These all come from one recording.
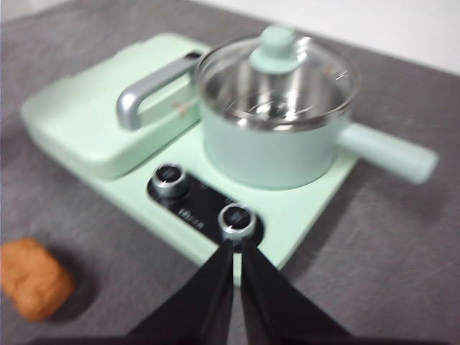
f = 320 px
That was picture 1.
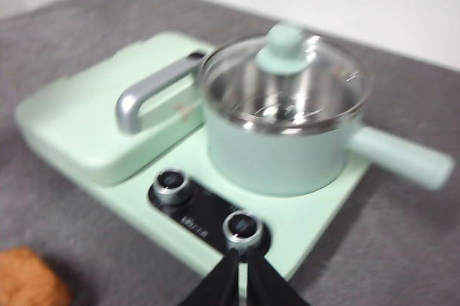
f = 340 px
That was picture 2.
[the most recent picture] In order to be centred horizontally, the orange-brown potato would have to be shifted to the right.
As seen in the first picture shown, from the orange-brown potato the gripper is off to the right.
